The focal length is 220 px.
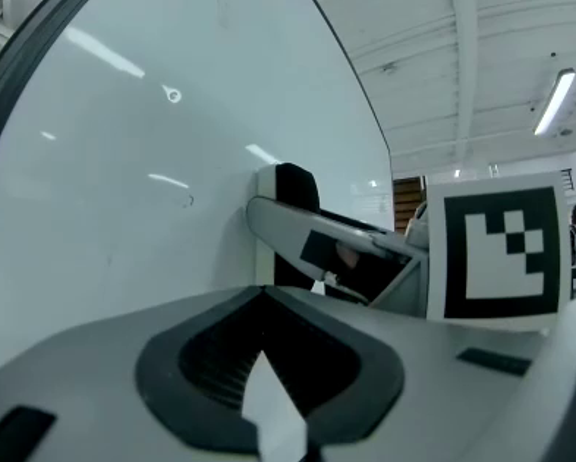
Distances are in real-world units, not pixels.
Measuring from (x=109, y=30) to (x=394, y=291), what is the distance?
212 mm

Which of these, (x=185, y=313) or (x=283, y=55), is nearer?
(x=185, y=313)

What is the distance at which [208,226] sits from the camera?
0.147 m

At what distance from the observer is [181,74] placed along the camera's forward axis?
0.381 ft

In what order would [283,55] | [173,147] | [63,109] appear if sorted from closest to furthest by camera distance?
1. [63,109]
2. [173,147]
3. [283,55]

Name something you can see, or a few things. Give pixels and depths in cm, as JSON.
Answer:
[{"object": "eraser", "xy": [296, 188], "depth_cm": 18.4}, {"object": "board", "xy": [131, 206], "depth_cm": 10.2}]

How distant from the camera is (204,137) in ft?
0.454

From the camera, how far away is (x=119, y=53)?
80 millimetres

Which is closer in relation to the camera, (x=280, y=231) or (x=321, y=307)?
(x=321, y=307)

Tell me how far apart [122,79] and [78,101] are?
0.098 feet

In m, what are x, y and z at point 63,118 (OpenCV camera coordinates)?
(-0.108, -0.049, 0.066)

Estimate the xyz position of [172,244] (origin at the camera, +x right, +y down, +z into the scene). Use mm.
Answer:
(-70, 10, 125)

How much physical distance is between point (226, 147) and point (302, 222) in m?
0.083

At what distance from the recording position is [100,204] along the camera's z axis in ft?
0.290

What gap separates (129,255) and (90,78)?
0.328 feet

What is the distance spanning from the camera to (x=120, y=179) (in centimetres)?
9.6

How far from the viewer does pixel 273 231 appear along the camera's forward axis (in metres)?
0.151

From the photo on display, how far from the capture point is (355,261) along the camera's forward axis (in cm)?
11.9
